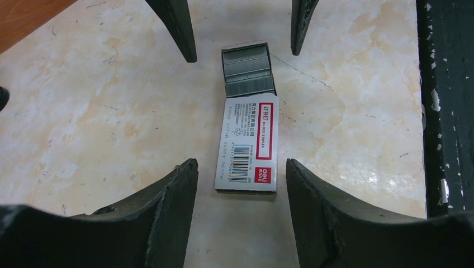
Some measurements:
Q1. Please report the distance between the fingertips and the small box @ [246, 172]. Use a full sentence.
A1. Right now, the small box @ [246, 172] is 0.2 inches from the gripper tips.

